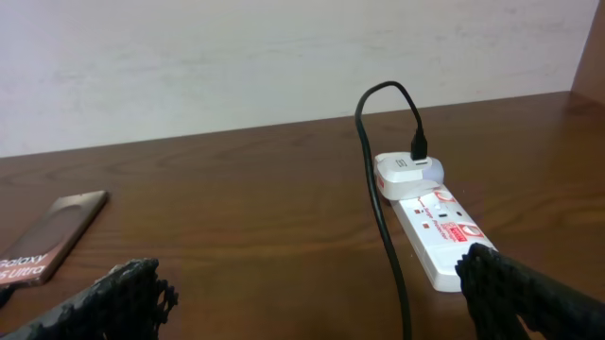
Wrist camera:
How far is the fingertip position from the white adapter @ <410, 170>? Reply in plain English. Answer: The distance from the fingertips to the white adapter @ <410, 170> is 10.5 inches.
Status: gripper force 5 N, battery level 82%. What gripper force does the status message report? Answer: 5 N
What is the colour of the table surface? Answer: The table surface is brown.
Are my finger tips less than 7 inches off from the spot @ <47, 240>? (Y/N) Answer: N
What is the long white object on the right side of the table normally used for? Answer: Supplying power to electrical devices
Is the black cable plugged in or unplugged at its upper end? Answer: The upper end of the black cable is plugged in.
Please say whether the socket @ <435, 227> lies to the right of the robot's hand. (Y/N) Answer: Y
